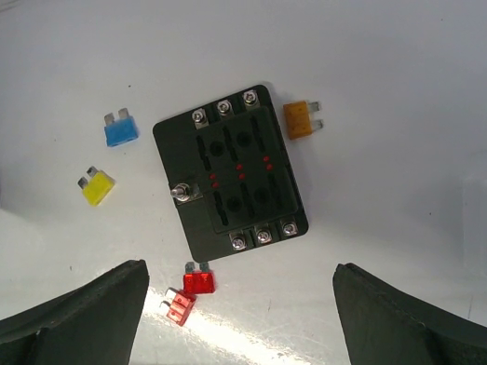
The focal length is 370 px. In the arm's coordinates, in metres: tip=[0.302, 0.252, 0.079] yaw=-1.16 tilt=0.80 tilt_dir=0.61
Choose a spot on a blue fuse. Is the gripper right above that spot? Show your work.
Blue fuse: pixel (121, 130)
Where the gripper would land: (259, 247)
Offset right in the image ≈ -0.083 m
Offset up in the image ≈ 0.068 m
Image right, in the arm's axes = (cos(yaw), sin(yaw)) = (cos(-1.16), sin(-1.16)) = (0.399, -0.917)
Image up, in the arm's axes = (-sin(yaw), cos(yaw)) = (0.917, 0.399)
Move = offset right * image right + offset up * image up = -0.083 * (0.399, -0.917) + 0.068 * (0.917, 0.399) = (0.029, 0.103) m
Goal = tip + move = (0.302, 0.252) + (0.029, 0.103) = (0.331, 0.355) m
Distance to move = sqrt(0.029^2 + 0.103^2) = 0.107 m
Lined up (within 0.02 m)? 0.107 >= 0.02, so no
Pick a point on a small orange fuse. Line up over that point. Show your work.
Small orange fuse: pixel (302, 126)
Where the gripper would land: (259, 247)
Offset right in the image ≈ 0.023 m
Offset up in the image ≈ 0.066 m
Image right, in the arm's axes = (cos(yaw), sin(yaw)) = (cos(-1.16), sin(-1.16)) = (0.399, -0.917)
Image up, in the arm's axes = (-sin(yaw), cos(yaw)) = (0.917, 0.399)
Move = offset right * image right + offset up * image up = 0.023 * (0.399, -0.917) + 0.066 * (0.917, 0.399) = (0.070, 0.005) m
Goal = tip + move = (0.302, 0.252) + (0.070, 0.005) = (0.372, 0.257) m
Distance to move = sqrt(0.070^2 + 0.005^2) = 0.070 m
Lined up before moving (within 0.02 m)? 0.070 >= 0.02, so no
